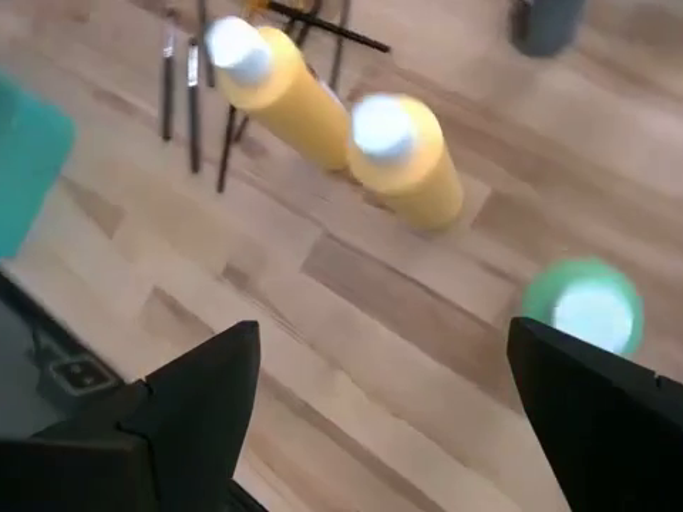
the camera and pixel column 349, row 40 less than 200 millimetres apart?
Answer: No
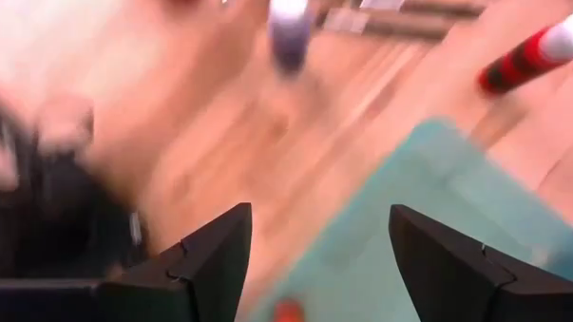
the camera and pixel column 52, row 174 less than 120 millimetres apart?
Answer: No
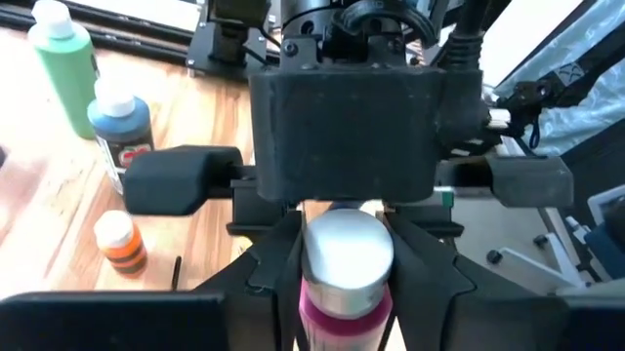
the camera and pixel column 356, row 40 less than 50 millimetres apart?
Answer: No
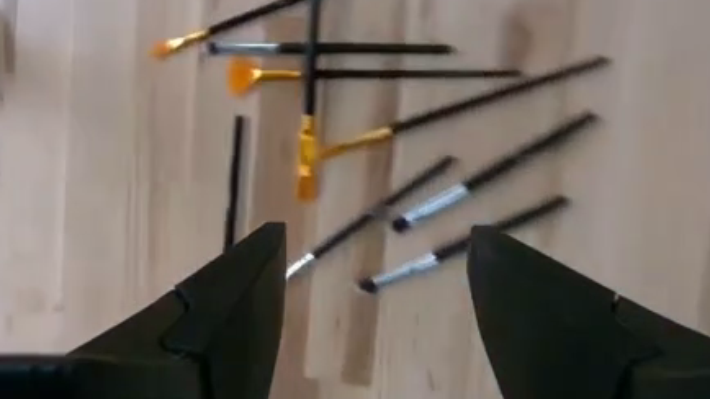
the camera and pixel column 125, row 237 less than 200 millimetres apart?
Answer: No
